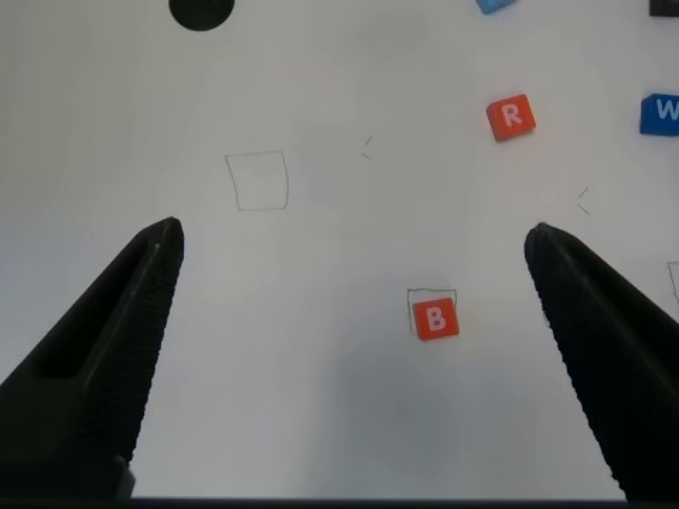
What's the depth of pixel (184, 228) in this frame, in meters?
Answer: 0.377 meters
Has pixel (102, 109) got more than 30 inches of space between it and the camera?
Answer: No
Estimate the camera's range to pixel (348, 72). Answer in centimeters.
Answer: 39.1 centimeters
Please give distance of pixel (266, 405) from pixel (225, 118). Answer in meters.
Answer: 0.243 meters
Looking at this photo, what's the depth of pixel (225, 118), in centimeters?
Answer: 38.5 centimeters
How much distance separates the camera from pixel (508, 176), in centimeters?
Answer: 38.7 centimeters
